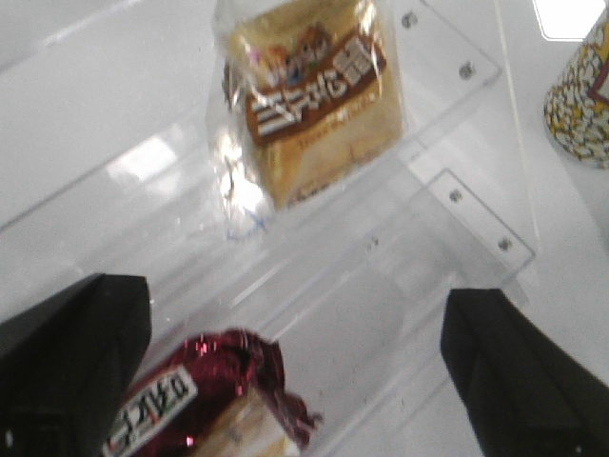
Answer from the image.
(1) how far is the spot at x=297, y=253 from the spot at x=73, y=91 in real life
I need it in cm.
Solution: approx 22.3 centimeters
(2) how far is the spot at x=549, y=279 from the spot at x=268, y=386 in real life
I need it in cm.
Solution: approx 23.4 centimeters
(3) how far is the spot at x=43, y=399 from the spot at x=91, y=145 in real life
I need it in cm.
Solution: approx 32.2 centimeters
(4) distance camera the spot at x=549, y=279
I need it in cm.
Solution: Approximately 32.7 centimeters.
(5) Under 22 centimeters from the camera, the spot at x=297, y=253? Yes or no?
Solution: no
